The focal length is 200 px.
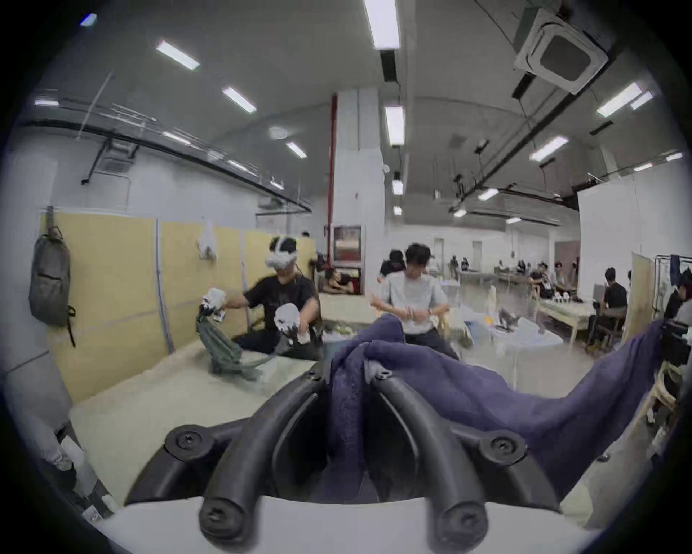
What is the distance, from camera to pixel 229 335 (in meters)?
1.791

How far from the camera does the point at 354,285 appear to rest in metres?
3.874

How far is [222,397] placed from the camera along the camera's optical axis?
28.41 inches

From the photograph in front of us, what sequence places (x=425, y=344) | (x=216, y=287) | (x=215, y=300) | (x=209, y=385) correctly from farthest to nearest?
1. (x=216, y=287)
2. (x=425, y=344)
3. (x=215, y=300)
4. (x=209, y=385)

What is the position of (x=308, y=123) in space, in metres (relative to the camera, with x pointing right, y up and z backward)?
(-1.133, 4.685, -5.052)

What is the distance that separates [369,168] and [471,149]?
16.450ft

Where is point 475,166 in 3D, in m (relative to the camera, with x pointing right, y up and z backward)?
(5.488, 4.684, -6.756)

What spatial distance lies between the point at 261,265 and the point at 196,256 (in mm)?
958

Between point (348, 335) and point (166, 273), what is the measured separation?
168.3 centimetres

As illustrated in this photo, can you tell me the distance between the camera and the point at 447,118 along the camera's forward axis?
417.1 cm

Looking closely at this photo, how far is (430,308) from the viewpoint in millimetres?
1516

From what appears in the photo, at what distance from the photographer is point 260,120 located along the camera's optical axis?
4.774m

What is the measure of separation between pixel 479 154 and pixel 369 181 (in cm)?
555.9

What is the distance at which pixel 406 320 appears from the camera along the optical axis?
4.721 feet

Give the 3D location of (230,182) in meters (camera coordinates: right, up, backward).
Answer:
(-5.473, 4.482, -8.076)

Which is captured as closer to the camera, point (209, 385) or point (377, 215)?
point (209, 385)

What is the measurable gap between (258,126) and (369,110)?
12.062ft

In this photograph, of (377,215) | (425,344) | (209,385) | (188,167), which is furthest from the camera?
(188,167)

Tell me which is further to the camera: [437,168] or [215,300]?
[437,168]

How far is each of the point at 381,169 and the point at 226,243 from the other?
347.7 centimetres

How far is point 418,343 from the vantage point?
4.468 feet

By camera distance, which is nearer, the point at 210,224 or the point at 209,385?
the point at 209,385

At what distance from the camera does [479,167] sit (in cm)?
664.3
